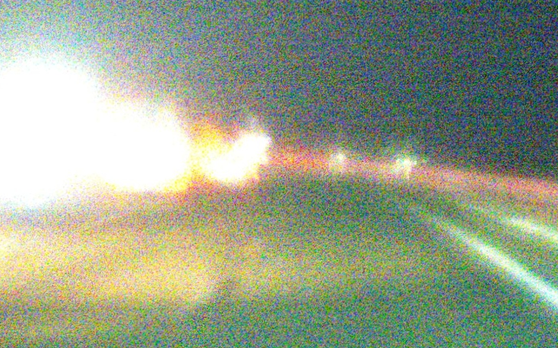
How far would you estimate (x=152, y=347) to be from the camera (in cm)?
1594

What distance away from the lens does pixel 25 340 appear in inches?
630

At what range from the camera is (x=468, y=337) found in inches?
649

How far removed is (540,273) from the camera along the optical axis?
2507 centimetres

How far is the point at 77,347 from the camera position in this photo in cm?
1544

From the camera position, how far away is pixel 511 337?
53.7 feet

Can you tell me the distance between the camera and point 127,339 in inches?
635

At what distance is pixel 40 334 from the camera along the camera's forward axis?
659 inches
